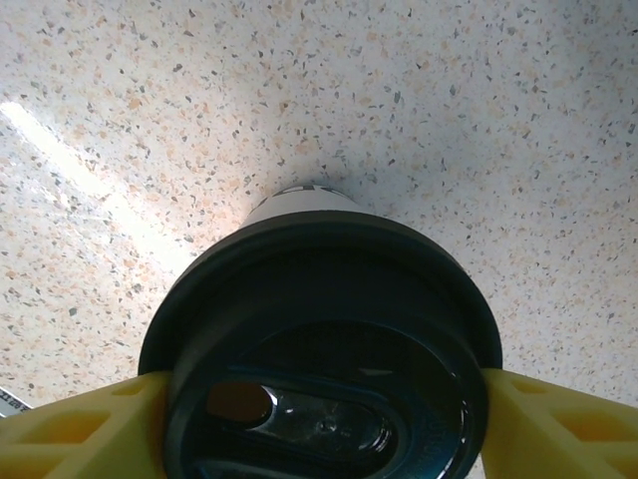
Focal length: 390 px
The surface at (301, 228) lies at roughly 3.0 in from the camera.
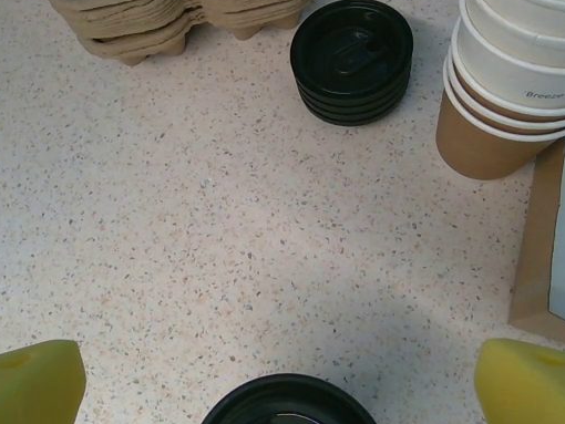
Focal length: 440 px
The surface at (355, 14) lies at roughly 13.0 in from the camera.
